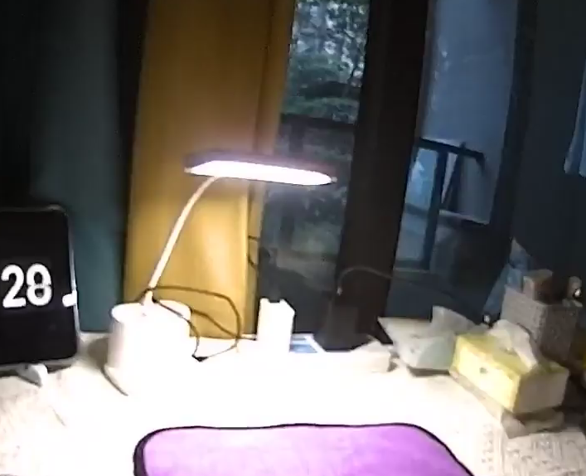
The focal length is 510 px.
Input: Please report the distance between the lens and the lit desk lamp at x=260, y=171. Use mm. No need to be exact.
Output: 427 millimetres
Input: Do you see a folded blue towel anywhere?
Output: no
